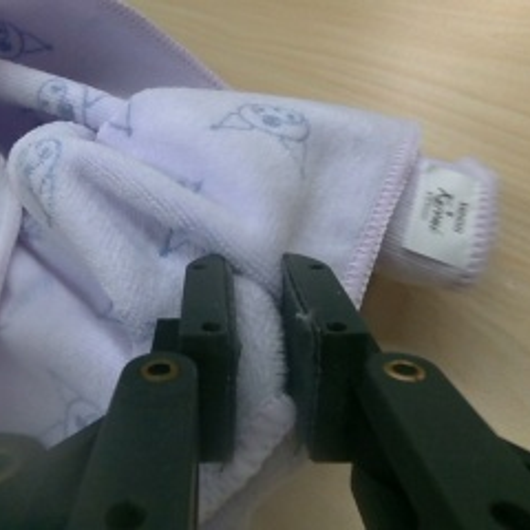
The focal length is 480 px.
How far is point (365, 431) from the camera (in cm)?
7.2
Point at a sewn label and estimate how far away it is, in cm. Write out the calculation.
Pixel: (440, 232)
Endpoints: (413, 208), (474, 222)
Apparent size = √((474 - 413)² + (222 - 208)²) = 63 px
Real size ≈ 1.7 cm
Distance from the camera = focal length · real size / apparent size = 480 · 1.7 / 63 = 13.0 cm
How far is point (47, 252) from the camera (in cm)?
13.6
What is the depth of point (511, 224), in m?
0.191
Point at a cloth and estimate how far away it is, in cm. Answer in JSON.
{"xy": [82, 171], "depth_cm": 12.3}
